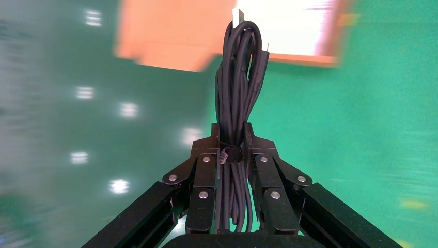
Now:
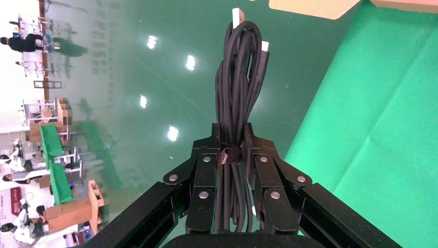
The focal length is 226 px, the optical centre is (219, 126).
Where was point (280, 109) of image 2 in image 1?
[145, 154]
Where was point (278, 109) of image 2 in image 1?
[143, 154]
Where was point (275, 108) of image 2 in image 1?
[140, 153]
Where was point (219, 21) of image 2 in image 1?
[73, 69]
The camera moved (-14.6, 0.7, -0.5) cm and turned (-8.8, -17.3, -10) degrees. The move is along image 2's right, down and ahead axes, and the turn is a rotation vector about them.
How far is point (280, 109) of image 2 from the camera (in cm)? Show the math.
Match in image 1: (145, 154)
Lens distortion: small
Corrected for the turn = (145, 154) rotated by (8.8, 17.3, 10) degrees = (215, 112)
Disparity in x = 215 - 280 = -65 px
Pixels from centre = 215 - 219 = -4 px
Depth = (focal length * move right - pixels from centre * move ahead) / disparity = (226 * (-14.6) - (-4) * (-0.5)) / (-65) = (-3299.6 - 2) / (-65) = -3301.6 / (-65) = 50.8 cm
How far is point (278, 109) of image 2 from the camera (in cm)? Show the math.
Match in image 1: (143, 154)
Lens distortion: small
Corrected for the turn = (143, 154) rotated by (8.8, 17.3, 10) degrees = (213, 111)
Disparity in x = 213 - 278 = -65 px
Pixels from centre = 213 - 219 = -6 px
Depth = (focal length * move right - pixels from centre * move ahead) / disparity = (226 * (-14.6) - (-6) * (-0.5)) / (-65) = (-3299.6 - 3) / (-65) = -3302.6 / (-65) = 50.8 cm
